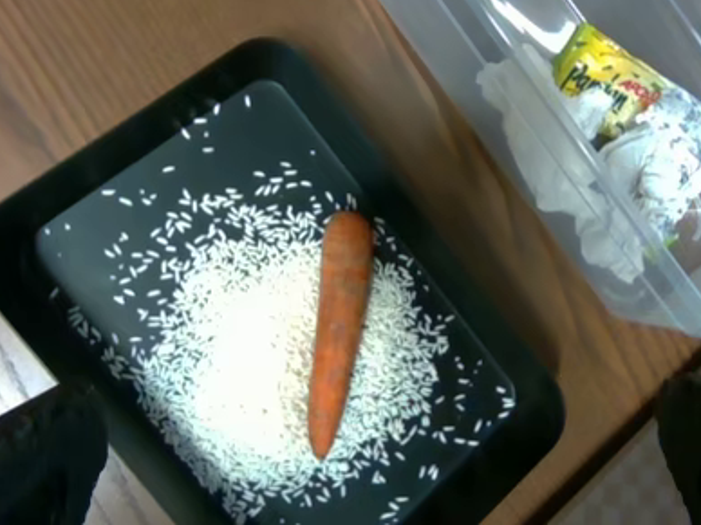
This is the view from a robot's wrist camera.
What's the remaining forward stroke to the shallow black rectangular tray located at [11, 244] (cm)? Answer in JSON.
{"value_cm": 17.9}

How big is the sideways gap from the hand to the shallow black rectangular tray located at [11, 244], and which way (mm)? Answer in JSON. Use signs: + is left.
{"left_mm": 181}

